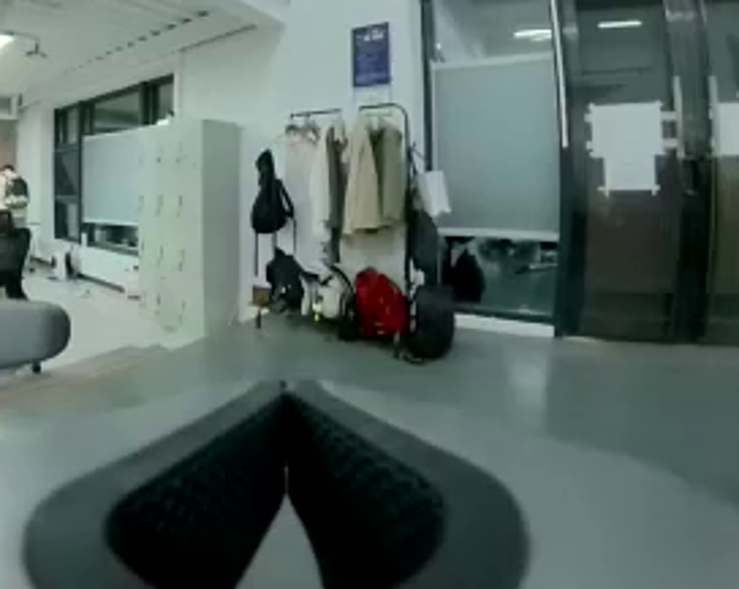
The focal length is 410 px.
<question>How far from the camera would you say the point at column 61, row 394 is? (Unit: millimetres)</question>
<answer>1897 millimetres</answer>
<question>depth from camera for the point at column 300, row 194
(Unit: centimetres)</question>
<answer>299 centimetres</answer>
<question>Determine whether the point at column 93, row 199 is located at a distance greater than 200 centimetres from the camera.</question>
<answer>yep</answer>
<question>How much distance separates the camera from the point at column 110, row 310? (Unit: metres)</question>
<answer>3.78 metres</answer>
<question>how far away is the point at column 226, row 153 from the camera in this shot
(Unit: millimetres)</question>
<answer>3077 millimetres</answer>
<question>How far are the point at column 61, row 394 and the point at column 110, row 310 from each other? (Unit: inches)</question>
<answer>86 inches</answer>
